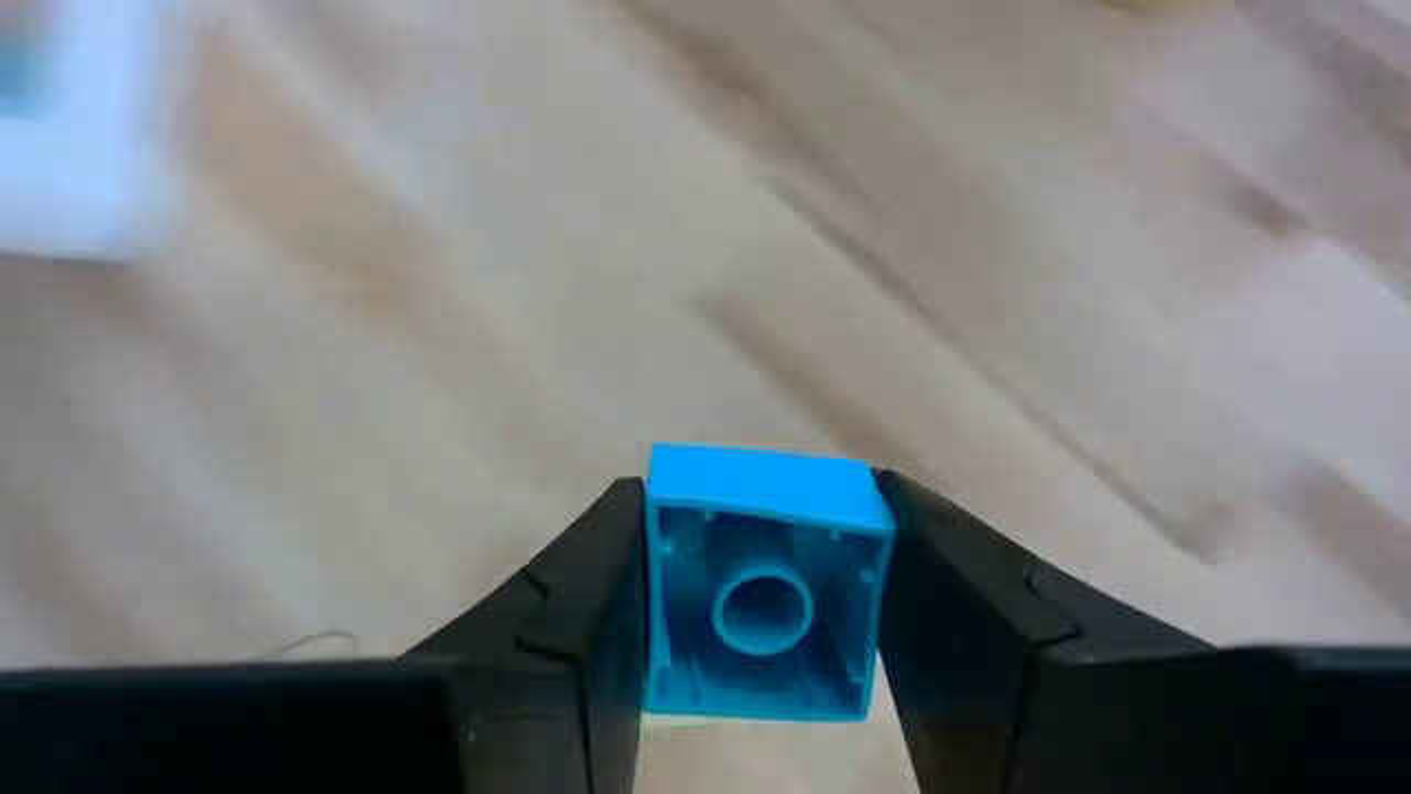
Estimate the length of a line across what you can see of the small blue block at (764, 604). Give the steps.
True size ≈ 3.5 cm
Opposite edges: (759, 718), (773, 453)
Apparent size = sqrt((773 - 759)^2 + (718 - 453)^2) = 265 px
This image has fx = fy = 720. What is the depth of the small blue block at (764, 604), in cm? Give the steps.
Depth = focal length * true size / apparent size = 720 * 3.5 / 265 = 9.5 cm
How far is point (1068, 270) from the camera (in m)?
0.202
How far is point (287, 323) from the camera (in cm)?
24.6
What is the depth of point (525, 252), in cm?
23.1
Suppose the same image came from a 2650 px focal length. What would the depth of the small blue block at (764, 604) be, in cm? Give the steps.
Depth = focal length * true size / apparent size = 2650 * 3.5 / 265 = 35.0 cm
